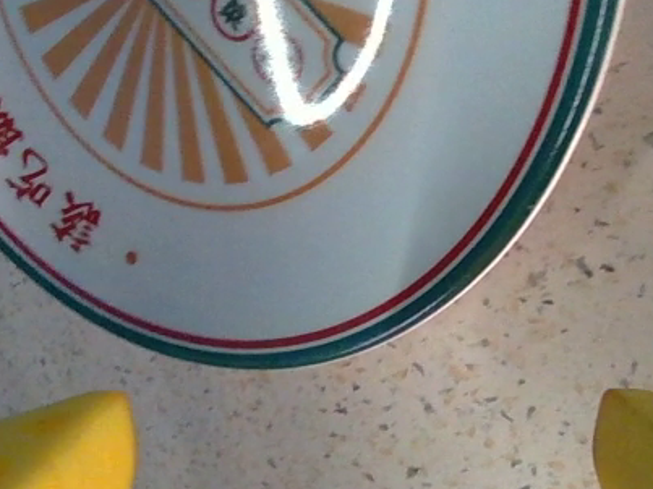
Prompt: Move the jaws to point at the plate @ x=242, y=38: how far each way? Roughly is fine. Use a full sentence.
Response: The gripper is lined up with the plate @ x=242, y=38 once it moves 2cm left and 4cm up.

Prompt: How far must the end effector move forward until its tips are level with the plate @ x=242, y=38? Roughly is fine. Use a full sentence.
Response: The remaining forward travel before the fingers are even with the plate @ x=242, y=38 is 6cm.

